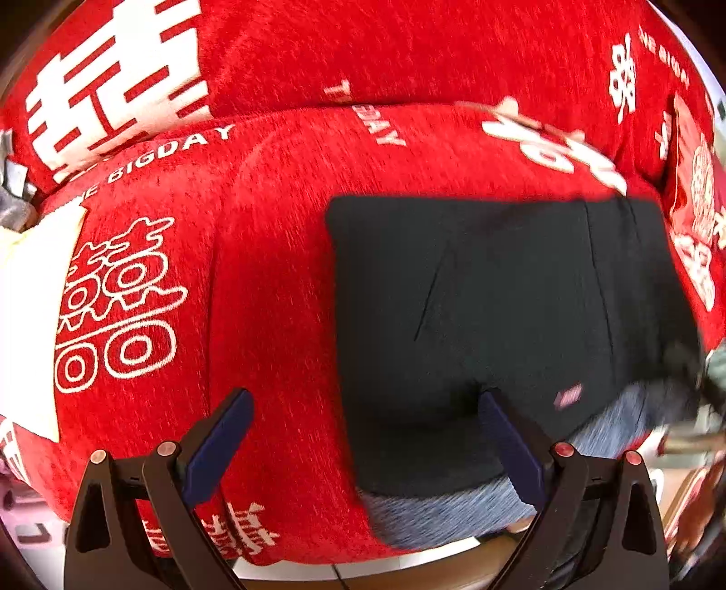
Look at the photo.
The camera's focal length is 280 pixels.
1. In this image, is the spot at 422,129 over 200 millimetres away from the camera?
Yes
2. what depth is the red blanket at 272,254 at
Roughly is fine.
219 millimetres
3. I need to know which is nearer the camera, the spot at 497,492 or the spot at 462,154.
The spot at 497,492
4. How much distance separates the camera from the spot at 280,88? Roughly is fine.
268 millimetres
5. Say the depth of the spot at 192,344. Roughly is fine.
195 millimetres
